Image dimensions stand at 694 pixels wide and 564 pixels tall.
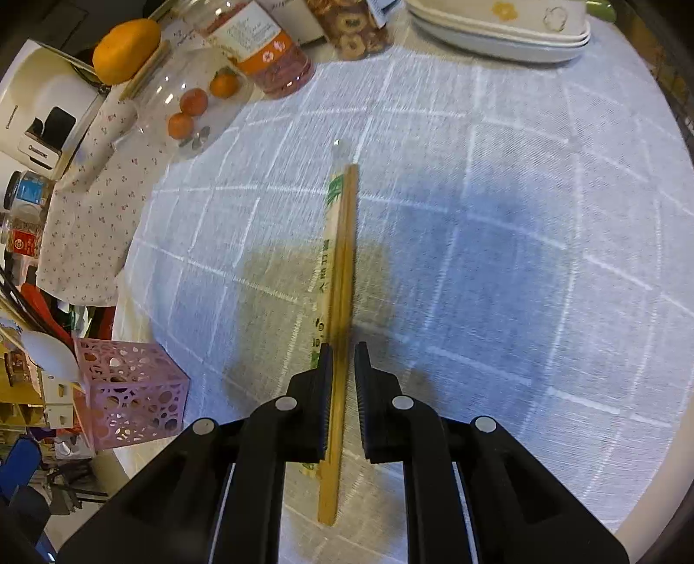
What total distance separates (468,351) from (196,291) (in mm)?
206

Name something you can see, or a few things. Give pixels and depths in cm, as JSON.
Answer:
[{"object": "checked tablecloth", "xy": [498, 242], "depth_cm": 11.8}]

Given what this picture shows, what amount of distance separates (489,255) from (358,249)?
0.233ft

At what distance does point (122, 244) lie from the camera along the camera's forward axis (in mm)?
473

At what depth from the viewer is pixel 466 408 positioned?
0.112 m

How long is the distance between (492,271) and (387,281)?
55 mm

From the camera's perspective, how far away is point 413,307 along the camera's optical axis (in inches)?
5.20

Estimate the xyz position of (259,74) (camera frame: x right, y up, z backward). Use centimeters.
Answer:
(-7.3, 18.6, -17.1)

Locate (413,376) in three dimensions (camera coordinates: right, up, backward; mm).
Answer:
(35, -45, -126)

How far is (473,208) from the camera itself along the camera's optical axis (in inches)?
4.92

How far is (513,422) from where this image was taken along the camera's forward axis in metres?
0.100

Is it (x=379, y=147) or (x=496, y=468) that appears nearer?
(x=496, y=468)

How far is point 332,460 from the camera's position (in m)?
0.131

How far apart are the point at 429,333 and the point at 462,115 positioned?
137 mm

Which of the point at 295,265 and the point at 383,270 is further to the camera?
the point at 295,265

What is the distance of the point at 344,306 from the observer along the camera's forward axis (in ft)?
0.470

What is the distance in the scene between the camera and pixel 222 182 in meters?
0.213

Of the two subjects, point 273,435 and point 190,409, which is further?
point 190,409
